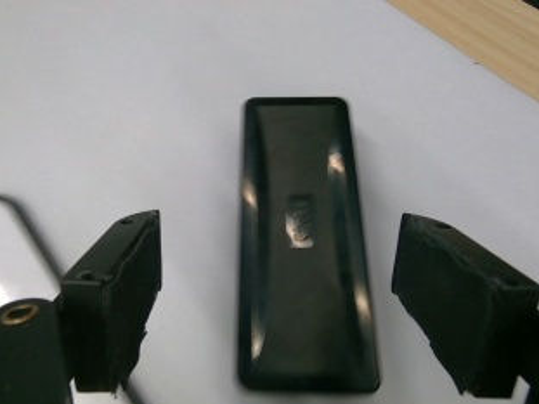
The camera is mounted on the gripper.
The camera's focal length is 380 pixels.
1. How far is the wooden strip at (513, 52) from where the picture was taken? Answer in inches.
That's 8.6 in.
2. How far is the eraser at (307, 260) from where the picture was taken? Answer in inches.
That's 5.5 in.
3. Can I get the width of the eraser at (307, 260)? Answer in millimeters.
About 47 mm across.
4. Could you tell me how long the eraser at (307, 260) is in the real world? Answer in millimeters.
Approximately 119 mm.
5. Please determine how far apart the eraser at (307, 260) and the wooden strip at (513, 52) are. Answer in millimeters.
Close to 190 mm.
